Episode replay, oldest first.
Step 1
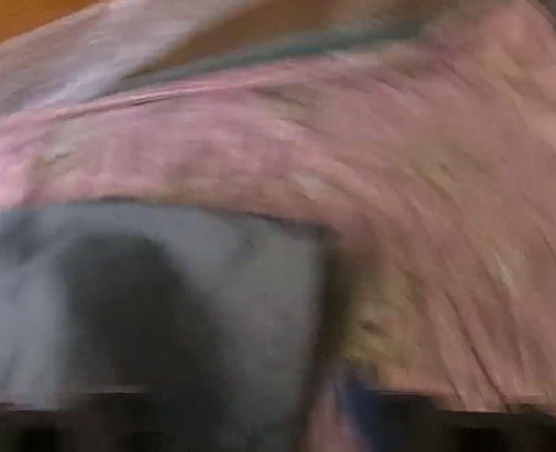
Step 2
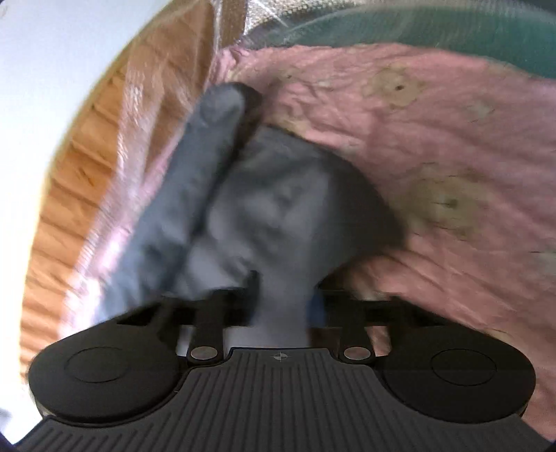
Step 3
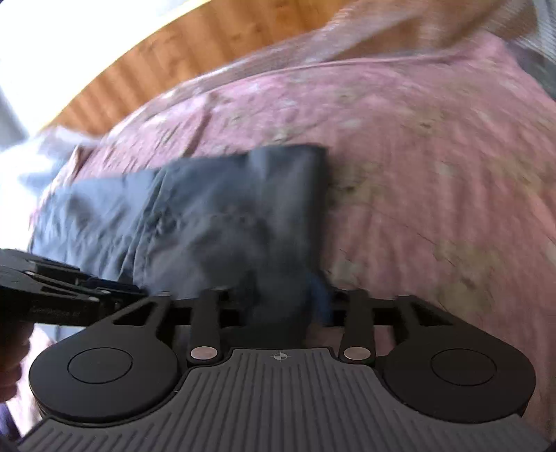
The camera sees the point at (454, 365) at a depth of 4.8 centimeters.
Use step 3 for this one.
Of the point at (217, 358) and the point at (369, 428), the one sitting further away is the point at (217, 358).
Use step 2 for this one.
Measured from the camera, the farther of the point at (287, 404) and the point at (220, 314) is the point at (220, 314).
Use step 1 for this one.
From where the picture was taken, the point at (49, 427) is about 7.7 centimeters away.
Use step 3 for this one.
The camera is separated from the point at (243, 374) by 5.3 centimeters.
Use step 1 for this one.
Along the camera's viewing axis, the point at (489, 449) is 7.7 centimeters out.
